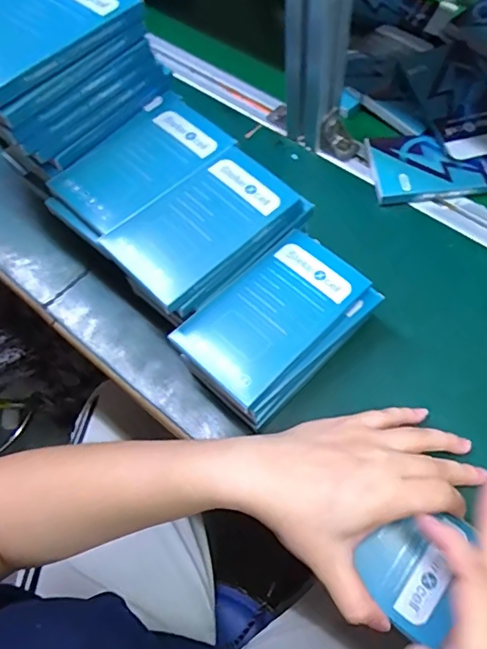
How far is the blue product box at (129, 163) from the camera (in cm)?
38.9
